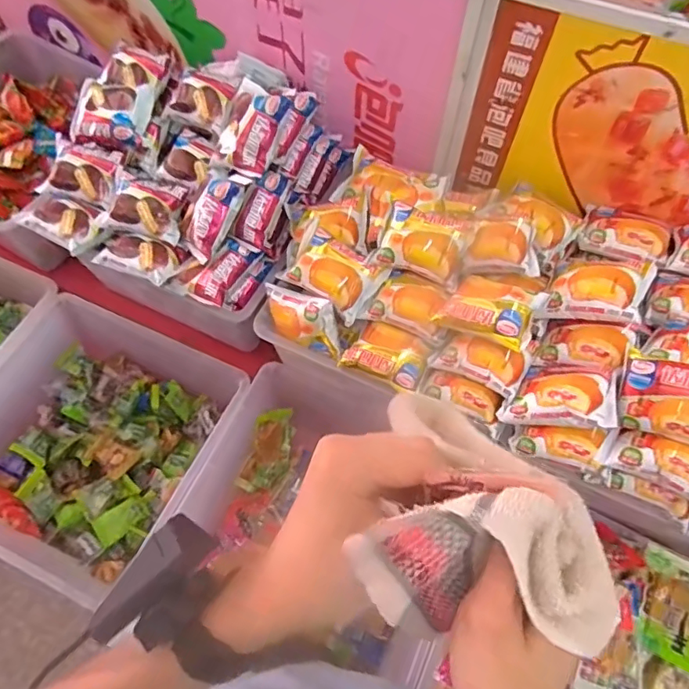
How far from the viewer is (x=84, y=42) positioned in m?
0.764

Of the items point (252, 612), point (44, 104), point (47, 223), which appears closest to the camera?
point (252, 612)

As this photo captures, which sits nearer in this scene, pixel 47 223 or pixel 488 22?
pixel 488 22

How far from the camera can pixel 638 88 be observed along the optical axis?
497 mm

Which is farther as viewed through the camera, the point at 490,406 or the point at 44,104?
the point at 44,104

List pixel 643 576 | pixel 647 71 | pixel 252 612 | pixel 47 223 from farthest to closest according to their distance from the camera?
pixel 47 223
pixel 643 576
pixel 647 71
pixel 252 612

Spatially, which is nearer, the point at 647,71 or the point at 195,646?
the point at 195,646

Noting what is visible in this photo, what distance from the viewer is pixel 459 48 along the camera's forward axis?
534mm

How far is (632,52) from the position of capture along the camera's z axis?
47.3 centimetres

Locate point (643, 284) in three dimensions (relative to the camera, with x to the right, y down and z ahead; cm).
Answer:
(28.2, -5.6, 50.9)

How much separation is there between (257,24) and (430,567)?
602mm

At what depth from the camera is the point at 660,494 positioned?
0.488m

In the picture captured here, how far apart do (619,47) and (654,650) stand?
1.821 feet

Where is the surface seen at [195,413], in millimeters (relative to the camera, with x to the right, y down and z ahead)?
(-203, 94, 734)

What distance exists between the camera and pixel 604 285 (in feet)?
1.627

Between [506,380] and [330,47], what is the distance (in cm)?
40.6

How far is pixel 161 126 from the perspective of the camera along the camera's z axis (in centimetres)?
64.0

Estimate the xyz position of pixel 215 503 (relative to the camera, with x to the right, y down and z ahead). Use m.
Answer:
(-0.151, 0.186, 0.634)

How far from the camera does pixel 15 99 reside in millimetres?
735

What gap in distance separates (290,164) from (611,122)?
13.33 inches

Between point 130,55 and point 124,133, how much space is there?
0.115m

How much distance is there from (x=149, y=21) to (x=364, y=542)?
702 millimetres

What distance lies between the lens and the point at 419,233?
52.9 centimetres
